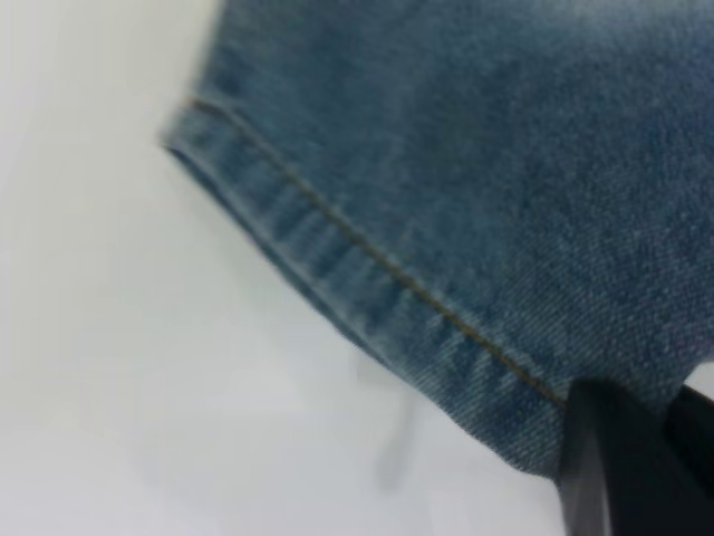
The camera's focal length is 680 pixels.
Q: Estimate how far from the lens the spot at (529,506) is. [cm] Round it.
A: 20 cm
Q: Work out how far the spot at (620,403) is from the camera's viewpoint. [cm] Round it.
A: 12 cm
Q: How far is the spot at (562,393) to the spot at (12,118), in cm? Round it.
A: 20 cm
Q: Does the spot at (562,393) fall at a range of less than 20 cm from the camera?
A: Yep
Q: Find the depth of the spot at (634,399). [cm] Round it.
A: 12 cm
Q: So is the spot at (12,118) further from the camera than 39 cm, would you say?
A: Nope
